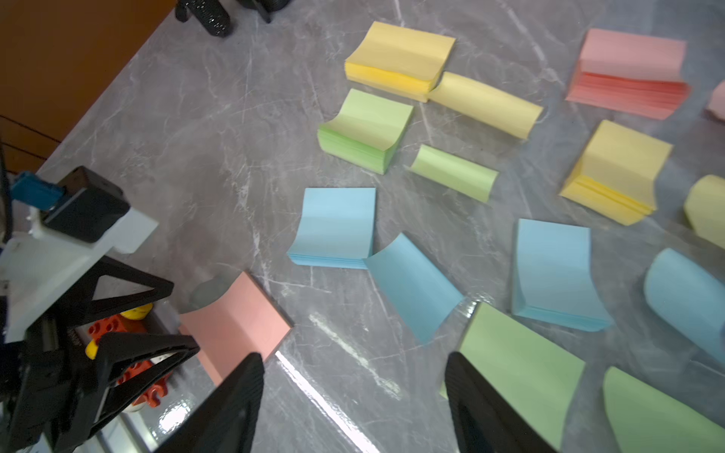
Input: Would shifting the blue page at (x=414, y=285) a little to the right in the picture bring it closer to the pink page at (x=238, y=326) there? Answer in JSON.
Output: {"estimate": "no"}
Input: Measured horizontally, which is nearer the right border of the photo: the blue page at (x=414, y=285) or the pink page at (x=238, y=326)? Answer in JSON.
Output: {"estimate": "the blue page"}
